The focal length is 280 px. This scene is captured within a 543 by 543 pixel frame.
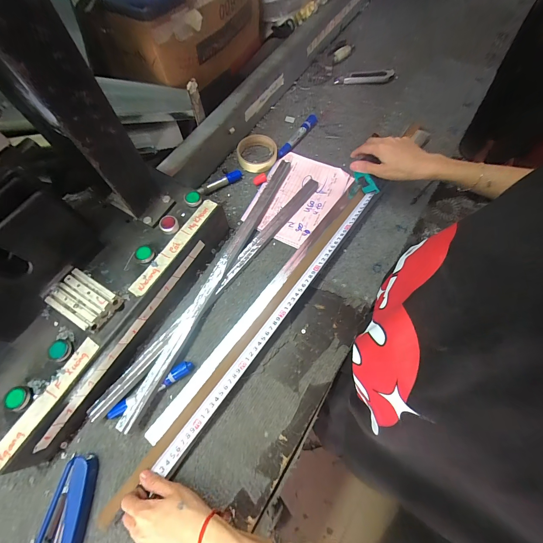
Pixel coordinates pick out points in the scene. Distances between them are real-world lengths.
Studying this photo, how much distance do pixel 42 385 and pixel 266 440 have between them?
30.8 centimetres

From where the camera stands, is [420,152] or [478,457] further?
[420,152]

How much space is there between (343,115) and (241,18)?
0.955ft

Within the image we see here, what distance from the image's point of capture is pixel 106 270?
0.42 metres

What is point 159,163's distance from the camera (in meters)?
0.51

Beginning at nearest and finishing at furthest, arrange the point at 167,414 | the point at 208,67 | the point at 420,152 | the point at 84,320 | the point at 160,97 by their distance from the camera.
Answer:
the point at 84,320, the point at 167,414, the point at 420,152, the point at 160,97, the point at 208,67

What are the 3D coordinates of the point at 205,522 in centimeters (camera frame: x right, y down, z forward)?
(-7.4, 28.0, 30.8)

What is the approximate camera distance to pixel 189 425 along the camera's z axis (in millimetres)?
394

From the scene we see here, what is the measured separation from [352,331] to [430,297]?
0.23 meters

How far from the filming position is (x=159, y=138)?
0.50m

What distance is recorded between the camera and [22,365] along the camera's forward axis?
36.8cm

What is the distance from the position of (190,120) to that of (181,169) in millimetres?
102

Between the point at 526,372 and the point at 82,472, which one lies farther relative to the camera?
the point at 82,472

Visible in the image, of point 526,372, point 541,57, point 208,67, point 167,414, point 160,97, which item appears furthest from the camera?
point 541,57

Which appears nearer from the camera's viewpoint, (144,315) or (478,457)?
(478,457)

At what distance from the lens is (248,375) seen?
438 millimetres

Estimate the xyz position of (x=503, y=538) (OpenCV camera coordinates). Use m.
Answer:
(0.139, 0.160, 0.165)

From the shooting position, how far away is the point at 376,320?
11.86 inches

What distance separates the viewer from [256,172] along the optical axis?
59.6 cm

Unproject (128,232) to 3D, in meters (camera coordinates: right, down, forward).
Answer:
(-0.236, -0.064, 0.453)

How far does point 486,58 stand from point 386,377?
924mm

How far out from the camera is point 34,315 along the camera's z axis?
0.39 meters

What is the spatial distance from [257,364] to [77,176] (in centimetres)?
43.6
